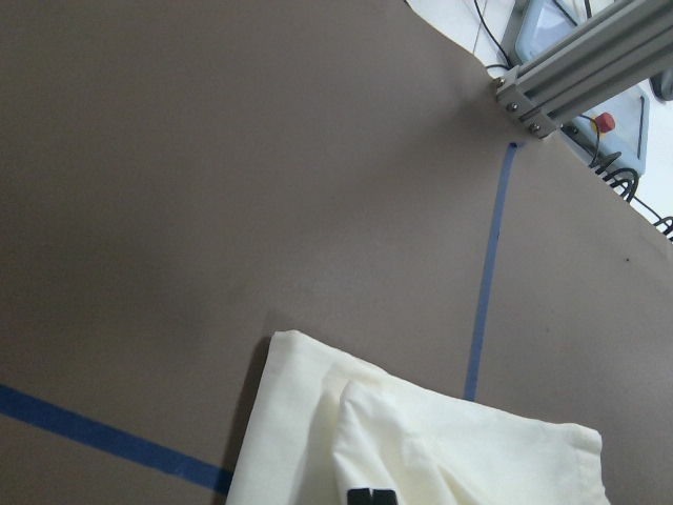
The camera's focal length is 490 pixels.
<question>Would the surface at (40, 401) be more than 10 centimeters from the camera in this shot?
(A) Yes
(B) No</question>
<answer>A</answer>
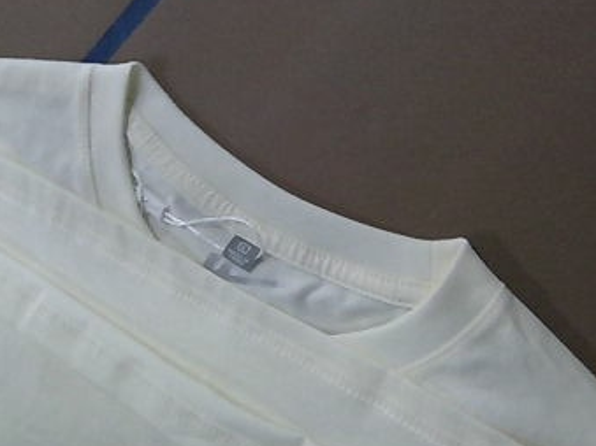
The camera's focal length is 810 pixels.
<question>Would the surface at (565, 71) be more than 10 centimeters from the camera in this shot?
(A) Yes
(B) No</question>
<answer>A</answer>
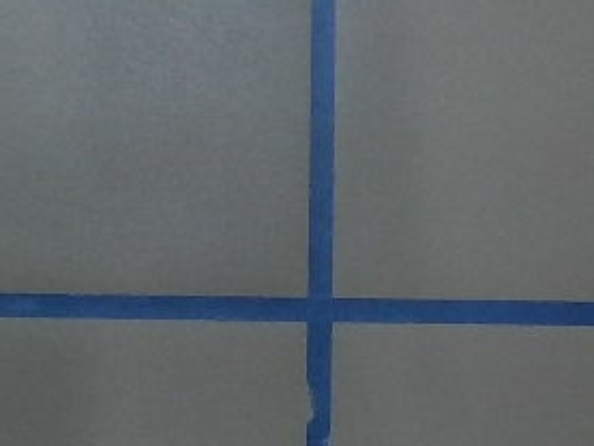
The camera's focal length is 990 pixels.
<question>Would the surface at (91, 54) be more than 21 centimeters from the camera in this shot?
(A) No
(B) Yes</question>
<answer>B</answer>
